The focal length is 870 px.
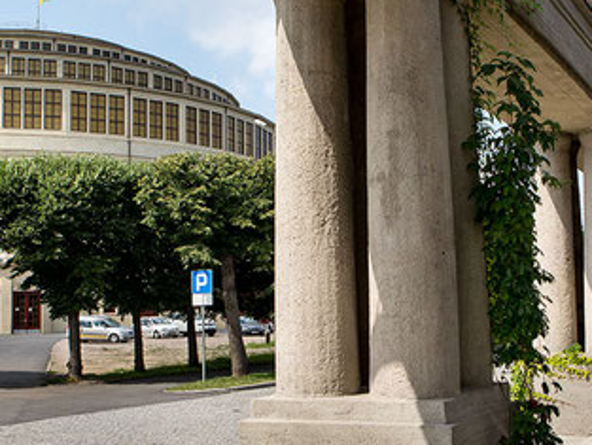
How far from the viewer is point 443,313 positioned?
5131 millimetres

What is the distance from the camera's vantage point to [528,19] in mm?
7215

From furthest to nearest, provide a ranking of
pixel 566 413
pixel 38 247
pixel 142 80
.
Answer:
pixel 142 80
pixel 38 247
pixel 566 413

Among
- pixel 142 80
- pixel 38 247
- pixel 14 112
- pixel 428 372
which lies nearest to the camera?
pixel 428 372

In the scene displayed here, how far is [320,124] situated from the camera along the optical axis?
5.47 m

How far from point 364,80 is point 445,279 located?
1559 millimetres

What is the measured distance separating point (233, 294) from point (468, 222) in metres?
19.9

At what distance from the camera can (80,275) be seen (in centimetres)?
2528

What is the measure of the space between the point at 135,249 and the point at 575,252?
17861 mm

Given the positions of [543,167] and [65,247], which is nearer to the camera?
[543,167]

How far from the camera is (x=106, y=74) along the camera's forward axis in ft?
239

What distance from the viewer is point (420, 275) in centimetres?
506

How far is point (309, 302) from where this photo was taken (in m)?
5.34

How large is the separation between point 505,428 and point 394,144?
209cm

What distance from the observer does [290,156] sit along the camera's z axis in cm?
546

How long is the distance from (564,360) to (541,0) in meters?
4.68

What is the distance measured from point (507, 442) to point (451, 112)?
2170 mm

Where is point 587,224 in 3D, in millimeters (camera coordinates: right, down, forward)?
(3720, 24, 10846)

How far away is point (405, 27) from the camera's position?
17.3 feet

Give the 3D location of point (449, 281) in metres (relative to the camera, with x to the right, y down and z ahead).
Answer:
(0.93, 0.36, 5.23)

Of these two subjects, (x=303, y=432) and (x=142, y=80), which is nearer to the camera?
(x=303, y=432)

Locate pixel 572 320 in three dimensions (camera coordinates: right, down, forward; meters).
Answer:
(3.45, 1.23, 10.62)

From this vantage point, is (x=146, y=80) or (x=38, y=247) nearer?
(x=38, y=247)
